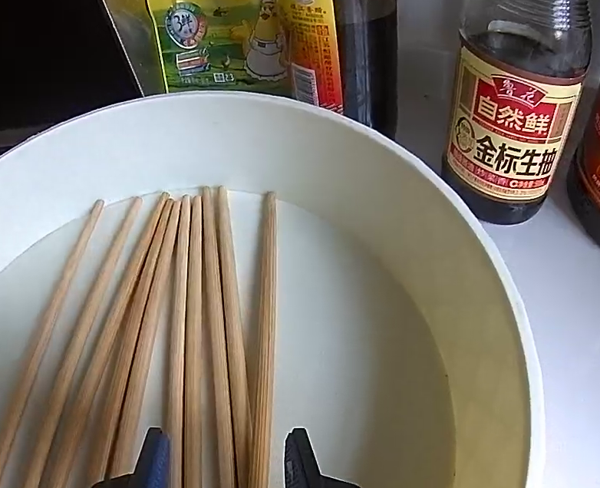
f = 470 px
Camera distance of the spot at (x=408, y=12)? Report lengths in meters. Approx. 0.314 m
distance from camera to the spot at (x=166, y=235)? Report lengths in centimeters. Approx. 23.0 cm
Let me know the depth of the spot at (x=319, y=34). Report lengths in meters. Approx. 0.222 m
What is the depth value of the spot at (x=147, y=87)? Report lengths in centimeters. Approx. 32.7 cm
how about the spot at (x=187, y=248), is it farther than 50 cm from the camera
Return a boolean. False
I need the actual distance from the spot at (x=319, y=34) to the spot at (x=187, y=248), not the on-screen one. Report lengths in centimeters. Approx. 12.7 cm
